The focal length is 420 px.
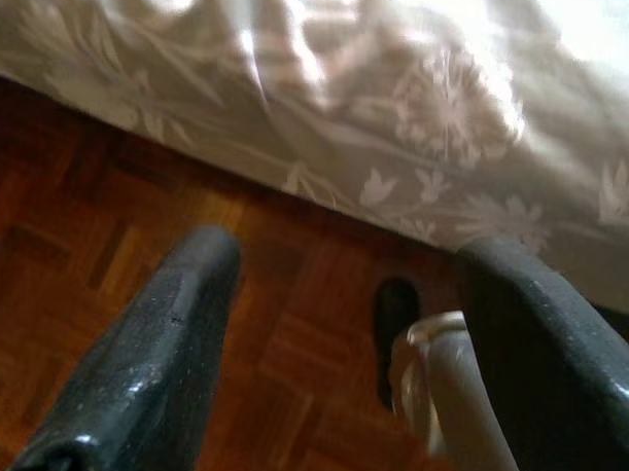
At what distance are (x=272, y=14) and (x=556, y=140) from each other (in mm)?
208

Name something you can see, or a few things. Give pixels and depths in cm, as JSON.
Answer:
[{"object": "wooden floor", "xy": [141, 242], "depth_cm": 72.7}]

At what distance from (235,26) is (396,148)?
0.474 feet

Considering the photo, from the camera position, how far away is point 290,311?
0.688 m

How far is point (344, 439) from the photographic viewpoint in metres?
0.660

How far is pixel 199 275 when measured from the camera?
0.074 m

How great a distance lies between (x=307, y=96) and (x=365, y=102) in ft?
0.140

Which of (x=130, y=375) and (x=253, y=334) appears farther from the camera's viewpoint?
(x=253, y=334)

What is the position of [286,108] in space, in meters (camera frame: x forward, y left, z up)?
(0.312, 0.022, 0.096)

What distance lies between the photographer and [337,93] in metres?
0.293

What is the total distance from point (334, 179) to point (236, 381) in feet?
1.454

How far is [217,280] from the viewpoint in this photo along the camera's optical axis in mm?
79

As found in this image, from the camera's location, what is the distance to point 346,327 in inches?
26.64

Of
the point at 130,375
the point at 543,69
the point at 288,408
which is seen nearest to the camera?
the point at 130,375

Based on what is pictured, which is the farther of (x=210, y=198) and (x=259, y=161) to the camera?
(x=210, y=198)

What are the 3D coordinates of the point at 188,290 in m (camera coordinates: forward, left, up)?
(0.069, 0.021, -0.009)

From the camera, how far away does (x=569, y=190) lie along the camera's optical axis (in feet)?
0.931

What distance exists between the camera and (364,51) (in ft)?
0.917
